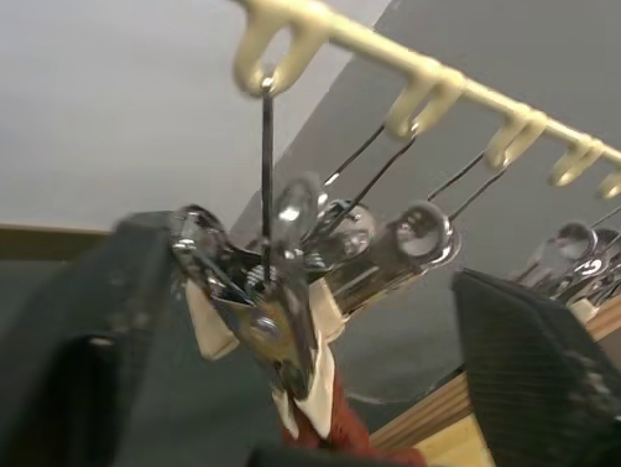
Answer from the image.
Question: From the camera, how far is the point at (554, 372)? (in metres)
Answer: ~0.075 metres.

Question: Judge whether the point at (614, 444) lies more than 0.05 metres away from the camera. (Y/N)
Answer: Y.

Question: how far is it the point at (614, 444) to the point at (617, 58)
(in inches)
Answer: ~27.6 inches.

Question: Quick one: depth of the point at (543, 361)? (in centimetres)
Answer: ~7.7 centimetres.

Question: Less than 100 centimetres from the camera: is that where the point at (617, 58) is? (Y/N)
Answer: Y.

